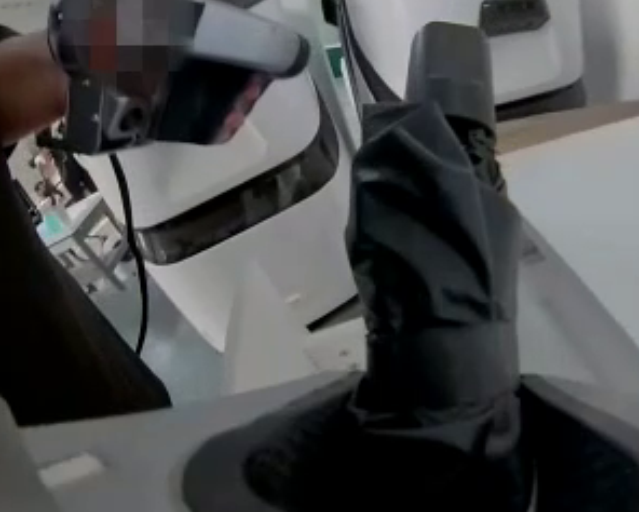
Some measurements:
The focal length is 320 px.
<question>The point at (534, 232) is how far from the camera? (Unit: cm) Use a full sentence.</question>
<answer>In this image, the depth of the point at (534, 232) is roughly 19.2 centimeters.</answer>
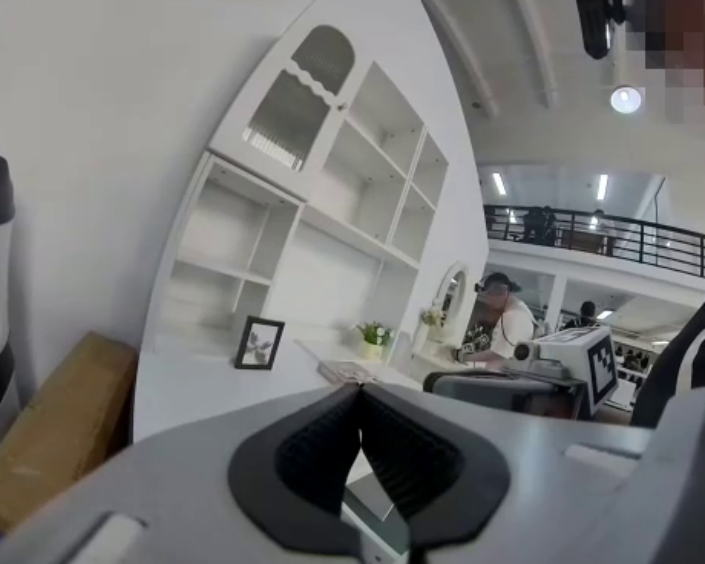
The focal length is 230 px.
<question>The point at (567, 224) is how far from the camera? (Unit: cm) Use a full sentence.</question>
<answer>In this image, the depth of the point at (567, 224) is roughly 335.6 centimeters.</answer>
